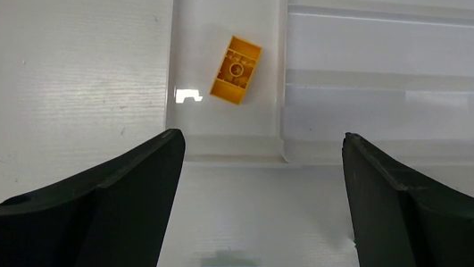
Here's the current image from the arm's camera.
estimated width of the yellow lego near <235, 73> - 3.1 cm
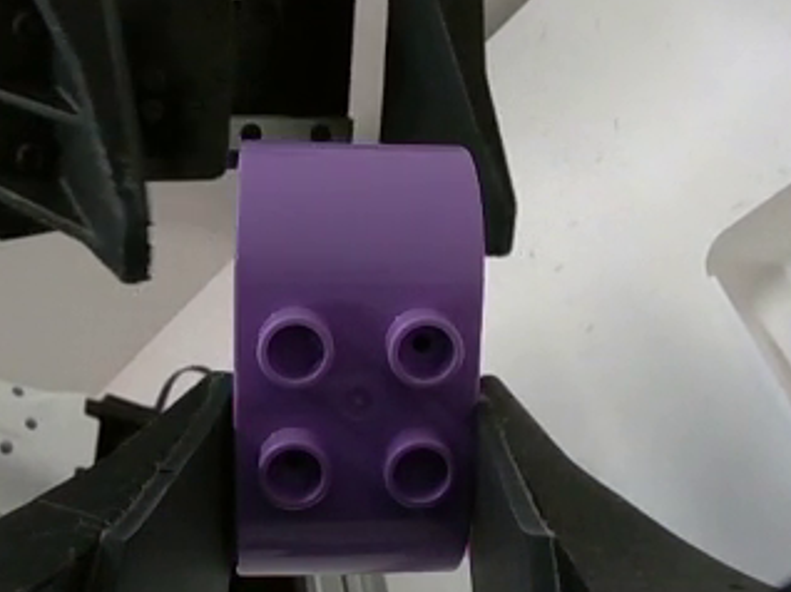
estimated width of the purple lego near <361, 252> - 3.1 cm
